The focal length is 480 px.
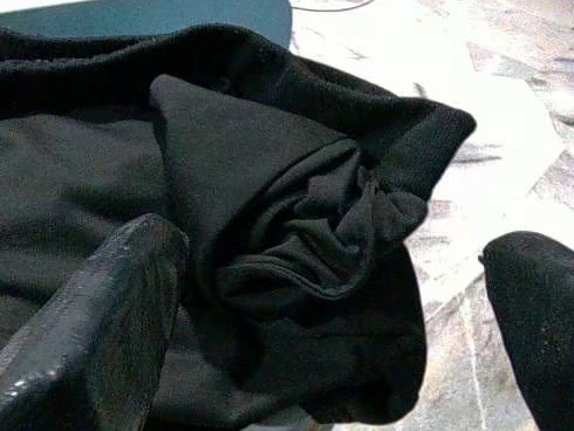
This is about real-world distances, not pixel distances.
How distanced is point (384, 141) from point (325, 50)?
1.20 metres

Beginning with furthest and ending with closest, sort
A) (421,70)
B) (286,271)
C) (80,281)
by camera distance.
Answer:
(421,70)
(286,271)
(80,281)

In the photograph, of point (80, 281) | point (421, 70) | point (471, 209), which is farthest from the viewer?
point (421, 70)

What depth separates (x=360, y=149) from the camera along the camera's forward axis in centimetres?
21.2

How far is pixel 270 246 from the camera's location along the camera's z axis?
19.3 centimetres

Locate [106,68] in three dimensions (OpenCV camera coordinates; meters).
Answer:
(-0.091, -0.074, 0.243)

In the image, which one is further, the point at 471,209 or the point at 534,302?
the point at 471,209

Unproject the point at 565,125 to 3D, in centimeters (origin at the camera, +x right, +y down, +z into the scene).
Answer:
(72.7, -23.4, 122.2)

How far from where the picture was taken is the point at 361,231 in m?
0.18

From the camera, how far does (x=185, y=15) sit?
16.11 inches

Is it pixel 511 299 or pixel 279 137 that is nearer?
pixel 511 299

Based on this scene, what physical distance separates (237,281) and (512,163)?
1.11 m

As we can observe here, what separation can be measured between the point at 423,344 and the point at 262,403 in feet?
0.31

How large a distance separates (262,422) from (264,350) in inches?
1.53

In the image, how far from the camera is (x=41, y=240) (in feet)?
0.67

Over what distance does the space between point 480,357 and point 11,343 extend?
93.2 centimetres

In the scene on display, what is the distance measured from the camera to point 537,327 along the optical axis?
81mm

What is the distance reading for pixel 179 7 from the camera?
1.322 ft

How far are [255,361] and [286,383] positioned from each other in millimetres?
18

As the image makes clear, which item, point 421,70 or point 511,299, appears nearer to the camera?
point 511,299

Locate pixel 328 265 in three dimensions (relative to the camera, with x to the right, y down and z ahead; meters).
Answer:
(0.017, 0.020, 0.189)

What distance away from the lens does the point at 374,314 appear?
0.719 ft

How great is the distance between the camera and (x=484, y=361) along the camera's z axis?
0.86m
